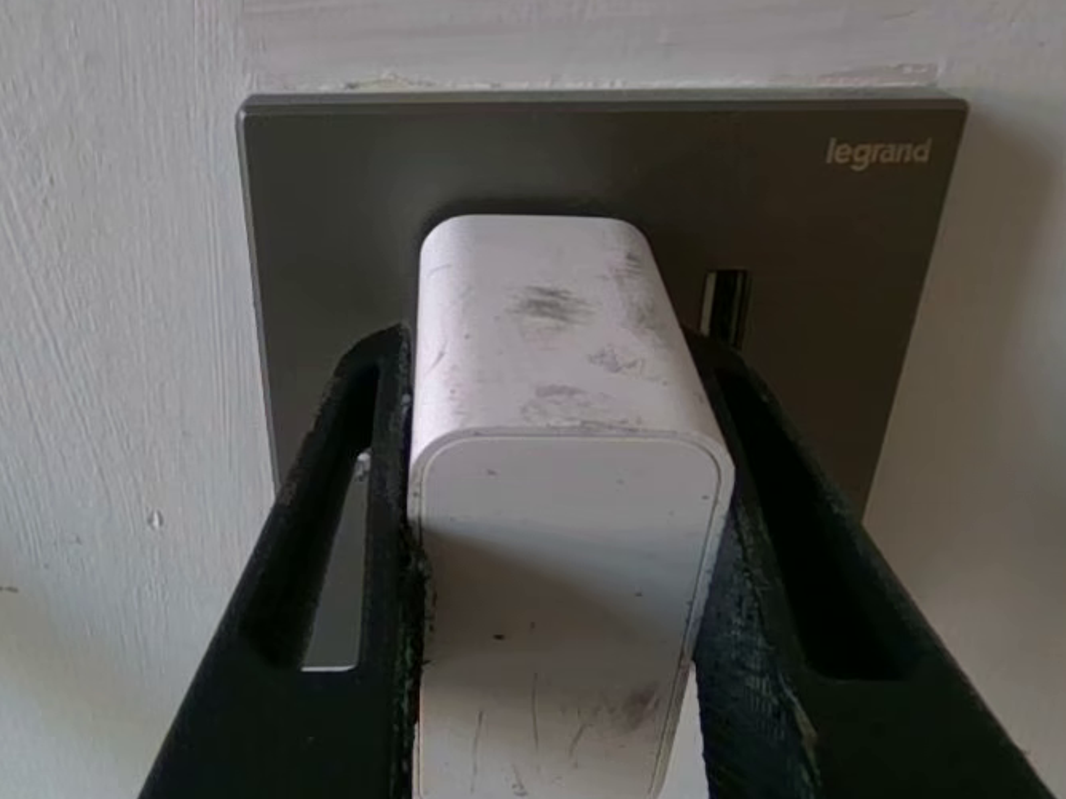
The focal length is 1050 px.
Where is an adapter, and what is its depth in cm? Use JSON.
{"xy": [564, 455], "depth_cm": 9.4}
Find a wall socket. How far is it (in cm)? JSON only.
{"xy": [602, 160], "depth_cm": 12.9}
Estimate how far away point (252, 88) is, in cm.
13.0
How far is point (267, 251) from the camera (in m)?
0.132
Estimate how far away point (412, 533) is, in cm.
9.8
